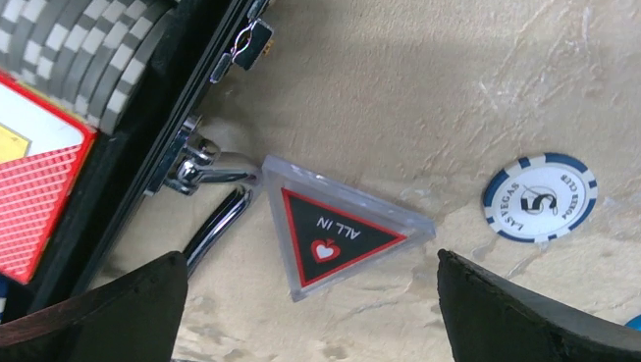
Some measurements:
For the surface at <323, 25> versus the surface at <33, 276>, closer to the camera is the surface at <323, 25>.
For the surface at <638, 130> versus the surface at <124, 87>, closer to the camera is the surface at <124, 87>.
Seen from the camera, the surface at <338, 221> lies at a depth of 165 millimetres.
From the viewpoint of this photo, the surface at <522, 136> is 150 millimetres away.
